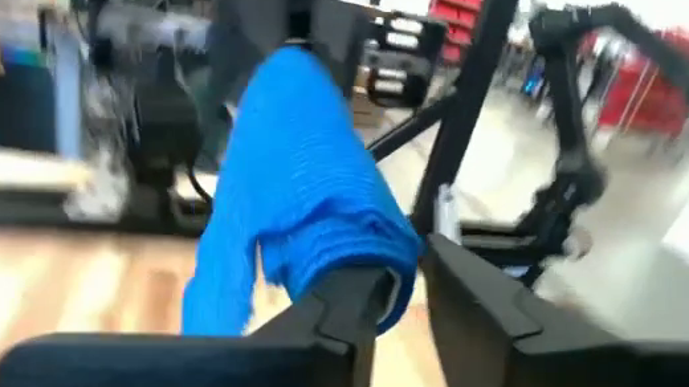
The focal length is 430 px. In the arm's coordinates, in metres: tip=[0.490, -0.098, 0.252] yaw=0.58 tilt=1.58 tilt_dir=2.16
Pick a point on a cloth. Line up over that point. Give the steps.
Cloth: at (308, 196)
Going straight down, the gripper lands at: (396, 254)
Error right in the image ≈ -0.026 m
Error up in the image ≈ 0.006 m
Image right, in the arm's axes = (cos(yaw), sin(yaw)) = (cos(0.58), sin(0.58)) = (0.836, 0.548)
Image up, in the arm's axes = (-sin(yaw), cos(yaw)) = (-0.548, 0.836)
Move = error right · image right + error up · image up = -0.026 · (0.836, 0.548) + 0.006 · (-0.548, 0.836) = (-0.025, -0.009) m
Target = tip + move = (0.490, -0.098) + (-0.025, -0.009) = (0.465, -0.107) m
Length of the move = √((-0.025)² + (-0.009)²) = 0.027 m
Lined up before moving (within 0.02 m)? 0.027 ≥ 0.02, so no
